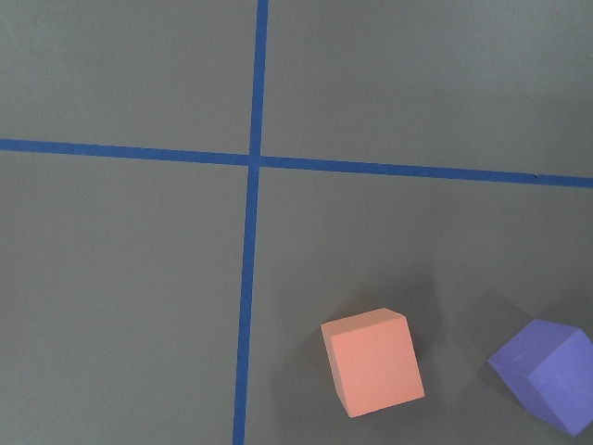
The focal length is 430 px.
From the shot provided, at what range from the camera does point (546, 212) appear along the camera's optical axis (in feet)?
1.331

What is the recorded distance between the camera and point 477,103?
1.340 ft

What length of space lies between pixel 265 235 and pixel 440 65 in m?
0.231

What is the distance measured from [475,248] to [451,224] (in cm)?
3.2

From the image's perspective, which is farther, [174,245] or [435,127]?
[435,127]

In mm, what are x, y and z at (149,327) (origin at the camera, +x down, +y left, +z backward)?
(89, 126, -370)

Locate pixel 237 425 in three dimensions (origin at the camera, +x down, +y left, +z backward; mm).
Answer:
(173, 50, -369)

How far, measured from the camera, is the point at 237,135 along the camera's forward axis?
15.29 inches

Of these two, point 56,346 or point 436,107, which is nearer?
point 56,346

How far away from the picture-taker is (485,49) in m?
0.413

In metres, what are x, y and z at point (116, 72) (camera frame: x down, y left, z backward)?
(-0.136, 0.161, -0.384)

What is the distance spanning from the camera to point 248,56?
0.395 m

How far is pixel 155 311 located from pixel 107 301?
0.042m

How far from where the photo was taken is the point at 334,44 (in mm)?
402

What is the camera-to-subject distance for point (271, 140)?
391mm

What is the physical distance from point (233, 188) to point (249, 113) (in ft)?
0.231

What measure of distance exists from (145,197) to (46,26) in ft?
0.582

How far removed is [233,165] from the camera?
0.386m

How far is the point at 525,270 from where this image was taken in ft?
1.314

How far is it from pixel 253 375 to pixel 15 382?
7.84 inches
